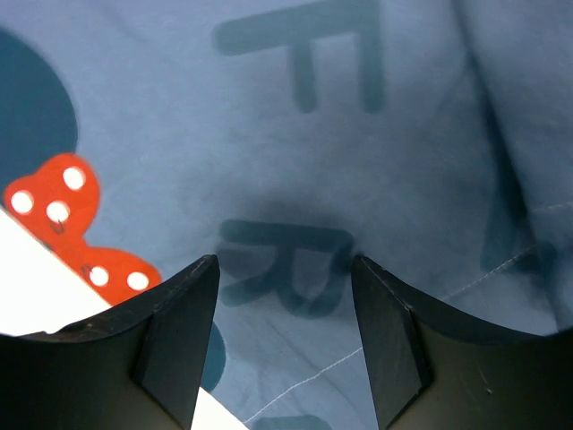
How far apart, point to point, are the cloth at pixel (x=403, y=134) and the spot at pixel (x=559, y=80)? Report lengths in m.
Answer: 0.050 metres
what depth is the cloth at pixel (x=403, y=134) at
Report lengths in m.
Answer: The cloth at pixel (x=403, y=134) sits about 0.124 metres away.
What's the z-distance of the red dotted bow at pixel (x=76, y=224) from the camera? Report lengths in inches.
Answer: It's roughly 6.2 inches from the lens.
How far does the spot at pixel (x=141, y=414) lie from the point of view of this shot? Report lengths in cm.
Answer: Depth: 7.5 centimetres.
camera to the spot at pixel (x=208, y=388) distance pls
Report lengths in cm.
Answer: I'd say 18.5 centimetres.
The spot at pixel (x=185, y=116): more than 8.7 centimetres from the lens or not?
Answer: yes
